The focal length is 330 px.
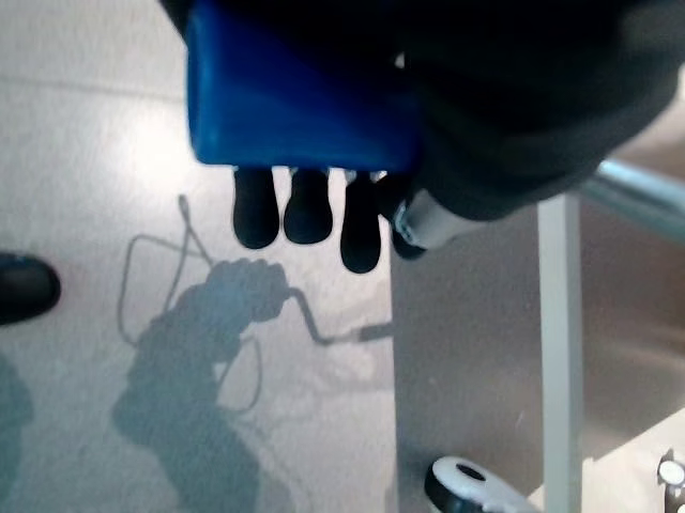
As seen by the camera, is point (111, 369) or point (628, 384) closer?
point (111, 369)

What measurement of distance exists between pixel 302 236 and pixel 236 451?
38.8cm

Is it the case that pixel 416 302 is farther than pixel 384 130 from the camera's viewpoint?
Yes

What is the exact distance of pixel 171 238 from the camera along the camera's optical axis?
1.211ft

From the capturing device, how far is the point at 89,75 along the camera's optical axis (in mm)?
329

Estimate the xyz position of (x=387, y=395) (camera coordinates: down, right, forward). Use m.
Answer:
(0.183, 0.058, 0.510)

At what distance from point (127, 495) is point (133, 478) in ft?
0.062

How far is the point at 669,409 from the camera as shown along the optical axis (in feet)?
2.982

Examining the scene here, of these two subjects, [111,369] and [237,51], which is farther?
[111,369]

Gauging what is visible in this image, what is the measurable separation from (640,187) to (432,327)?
14.50 inches

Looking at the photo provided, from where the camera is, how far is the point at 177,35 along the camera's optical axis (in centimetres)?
36.2

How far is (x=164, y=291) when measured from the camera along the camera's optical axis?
36.8cm

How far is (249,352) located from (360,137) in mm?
382

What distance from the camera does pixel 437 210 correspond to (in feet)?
0.288

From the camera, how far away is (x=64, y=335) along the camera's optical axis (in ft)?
1.085

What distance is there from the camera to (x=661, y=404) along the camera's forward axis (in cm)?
88.4

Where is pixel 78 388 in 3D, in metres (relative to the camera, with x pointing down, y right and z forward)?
(0.114, -0.271, 0.337)

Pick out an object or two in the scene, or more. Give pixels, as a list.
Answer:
- blue handle [294, 102]
